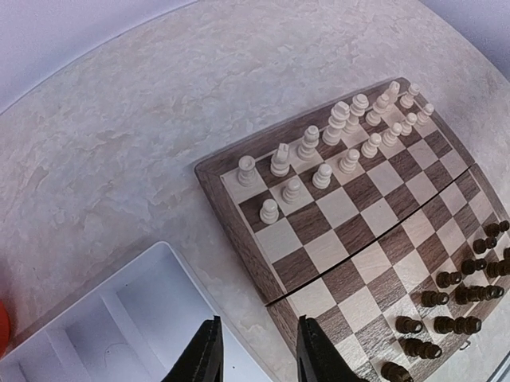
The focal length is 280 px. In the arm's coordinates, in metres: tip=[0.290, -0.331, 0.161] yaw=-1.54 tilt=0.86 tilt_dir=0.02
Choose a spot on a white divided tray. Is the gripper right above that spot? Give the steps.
White divided tray: pixel (124, 333)
Spot straight below the gripper: (256, 316)
Gap right in the picture ~ -0.126 m
Gap up in the picture ~ -0.024 m
Picture right, in the arm's axes = (cos(yaw), sin(yaw)) = (cos(-1.54), sin(-1.54)) = (0.031, -1.000)
Picture up, in the arm's axes = (-sin(yaw), cos(yaw)) = (1.000, 0.031)
Move = gap right * picture right + gap up * picture up = -0.126 * (0.031, -1.000) + (-0.024) * (1.000, 0.031) = (-0.028, 0.125) m
Goal = tip + move = (0.290, -0.331) + (-0.028, 0.125) = (0.262, -0.206) m
Distance to move = sqrt((-0.028)**2 + 0.125**2) = 0.128 m
Lined up (within 0.02 m)? 0.128 >= 0.02, so no
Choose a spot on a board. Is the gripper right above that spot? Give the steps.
Board: pixel (356, 302)
Spot straight below the gripper: (256, 316)
Gap right in the picture ~ 0.083 m
Gap up in the picture ~ 0.007 m
Picture right, in the arm's axes = (cos(yaw), sin(yaw)) = (cos(-1.54), sin(-1.54)) = (0.031, -1.000)
Picture up, in the arm's axes = (-sin(yaw), cos(yaw)) = (1.000, 0.031)
Move = gap right * picture right + gap up * picture up = 0.083 * (0.031, -1.000) + 0.007 * (1.000, 0.031) = (0.010, -0.083) m
Goal = tip + move = (0.290, -0.331) + (0.010, -0.083) = (0.300, -0.414) m
Distance to move = sqrt(0.010**2 + (-0.083)**2) = 0.084 m
Lined up (within 0.02 m)? 0.084 >= 0.02, so no
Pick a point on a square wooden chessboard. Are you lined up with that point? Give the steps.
Square wooden chessboard: pixel (362, 242)
Spot straight below the gripper: (256, 316)
Gap right in the picture ~ 0.093 m
Gap up in the picture ~ 0.059 m
Picture right, in the arm's axes = (cos(yaw), sin(yaw)) = (cos(-1.54), sin(-1.54)) = (0.031, -1.000)
Picture up, in the arm's axes = (-sin(yaw), cos(yaw)) = (1.000, 0.031)
Move = gap right * picture right + gap up * picture up = 0.093 * (0.031, -1.000) + 0.059 * (1.000, 0.031) = (0.062, -0.091) m
Goal = tip + move = (0.290, -0.331) + (0.062, -0.091) = (0.352, -0.422) m
Distance to move = sqrt(0.062**2 + (-0.091)**2) = 0.110 m
Lined up (within 0.02 m)? 0.110 >= 0.02, so no
